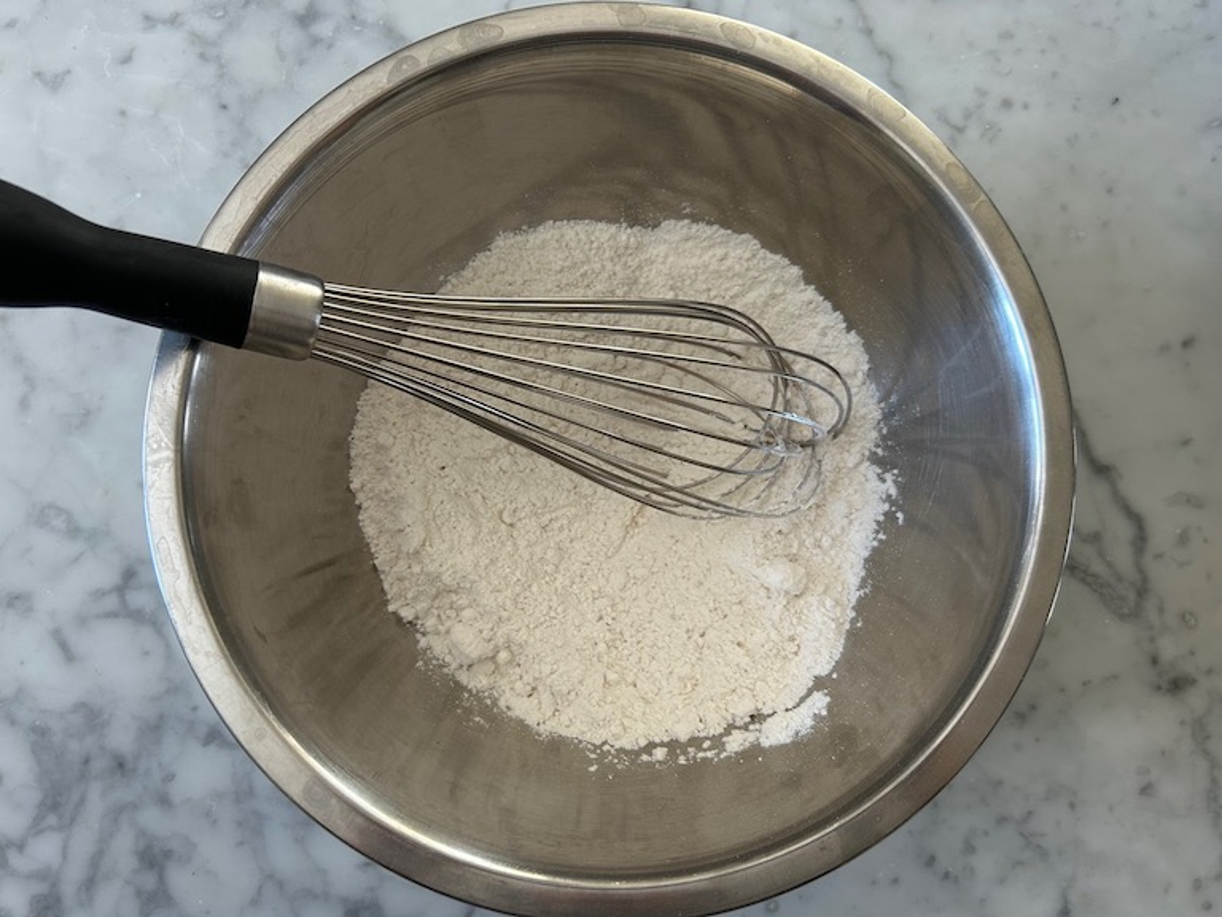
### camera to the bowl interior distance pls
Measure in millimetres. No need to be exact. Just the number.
509

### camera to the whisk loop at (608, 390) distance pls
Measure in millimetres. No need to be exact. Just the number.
523

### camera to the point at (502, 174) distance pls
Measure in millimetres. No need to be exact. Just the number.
502

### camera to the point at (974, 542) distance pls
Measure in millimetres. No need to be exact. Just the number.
474

